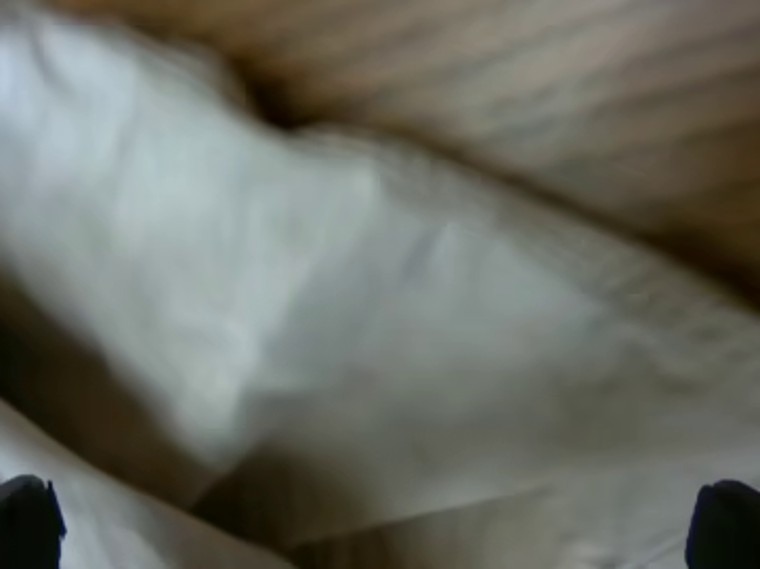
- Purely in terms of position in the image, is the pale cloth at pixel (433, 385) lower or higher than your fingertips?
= higher
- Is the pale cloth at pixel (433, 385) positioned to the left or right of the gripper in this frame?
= right
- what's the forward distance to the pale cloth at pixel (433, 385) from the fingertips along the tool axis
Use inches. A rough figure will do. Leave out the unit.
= 3
